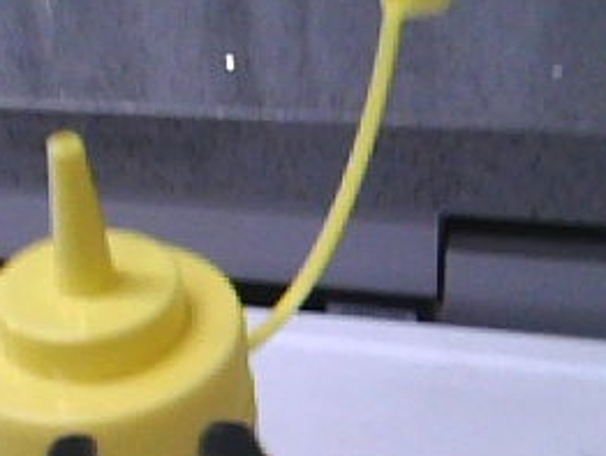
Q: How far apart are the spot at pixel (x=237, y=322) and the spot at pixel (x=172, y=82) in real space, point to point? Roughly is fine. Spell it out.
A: Twenty-eight centimetres.
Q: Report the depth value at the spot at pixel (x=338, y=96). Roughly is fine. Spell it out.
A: Forty-seven centimetres.
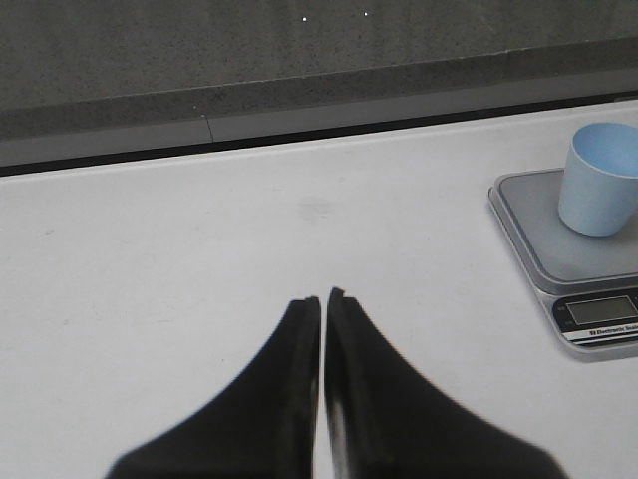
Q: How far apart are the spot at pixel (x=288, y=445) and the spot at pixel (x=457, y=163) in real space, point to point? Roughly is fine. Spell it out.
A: Fifty-seven centimetres.
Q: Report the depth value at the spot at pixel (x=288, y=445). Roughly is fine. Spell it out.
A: Six centimetres.
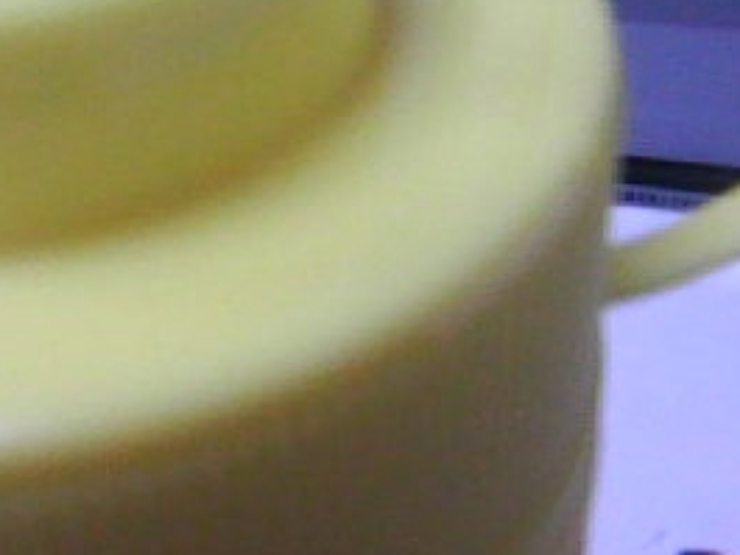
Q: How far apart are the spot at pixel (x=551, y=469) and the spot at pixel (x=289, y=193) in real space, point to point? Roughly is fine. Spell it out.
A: Three centimetres.
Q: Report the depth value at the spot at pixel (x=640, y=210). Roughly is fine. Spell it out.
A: Thirty-four centimetres.
